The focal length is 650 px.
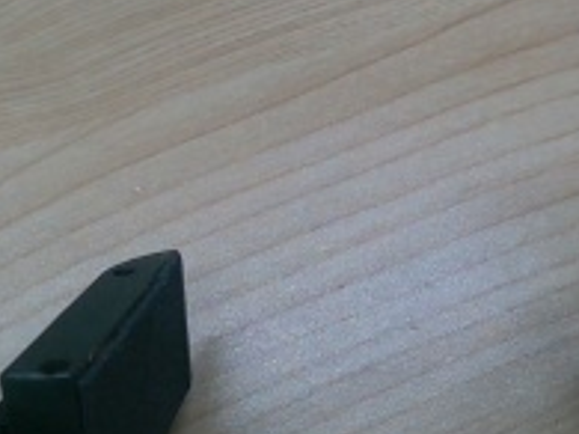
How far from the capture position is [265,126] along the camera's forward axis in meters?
0.135

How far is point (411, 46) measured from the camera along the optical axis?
0.145 m

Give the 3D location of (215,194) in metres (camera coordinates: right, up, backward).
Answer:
(-0.014, 0.004, -0.127)

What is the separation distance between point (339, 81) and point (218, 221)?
42mm

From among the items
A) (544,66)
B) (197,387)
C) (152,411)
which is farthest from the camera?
(544,66)

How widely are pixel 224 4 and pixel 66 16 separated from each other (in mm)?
36

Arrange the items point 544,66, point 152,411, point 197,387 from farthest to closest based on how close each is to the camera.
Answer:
point 544,66 → point 197,387 → point 152,411

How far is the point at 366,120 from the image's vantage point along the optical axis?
13.5 cm

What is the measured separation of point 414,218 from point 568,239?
2.9 cm

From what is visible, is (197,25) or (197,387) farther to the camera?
(197,25)

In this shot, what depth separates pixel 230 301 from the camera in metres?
0.114

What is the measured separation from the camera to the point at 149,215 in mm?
125

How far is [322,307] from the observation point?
11.3 centimetres

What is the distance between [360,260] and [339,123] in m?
0.032

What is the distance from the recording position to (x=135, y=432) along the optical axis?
76 millimetres

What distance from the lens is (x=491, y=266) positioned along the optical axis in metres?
0.115

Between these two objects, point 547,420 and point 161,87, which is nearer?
point 547,420

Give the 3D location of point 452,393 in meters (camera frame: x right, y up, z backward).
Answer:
(0.027, -0.029, -0.103)

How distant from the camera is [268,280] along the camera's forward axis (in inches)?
4.57

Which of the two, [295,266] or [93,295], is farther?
[295,266]

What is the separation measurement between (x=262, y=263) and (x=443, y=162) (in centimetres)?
4.2

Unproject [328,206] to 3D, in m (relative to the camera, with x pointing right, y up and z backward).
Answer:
(0.008, 0.002, -0.124)

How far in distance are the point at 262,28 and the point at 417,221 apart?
0.198 feet
